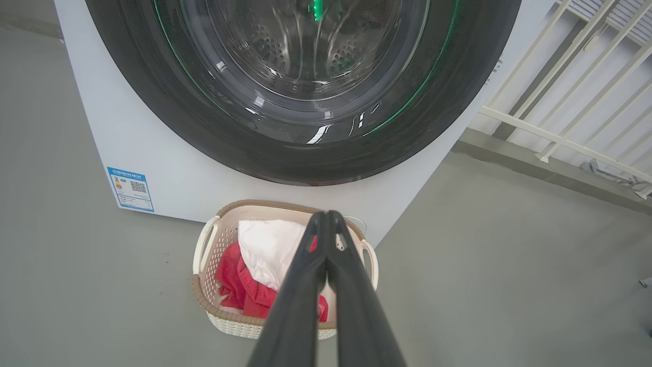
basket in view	yep
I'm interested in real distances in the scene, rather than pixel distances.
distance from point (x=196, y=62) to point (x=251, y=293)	34.9cm
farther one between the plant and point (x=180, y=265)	not found
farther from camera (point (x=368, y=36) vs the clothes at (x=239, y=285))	the clothes at (x=239, y=285)
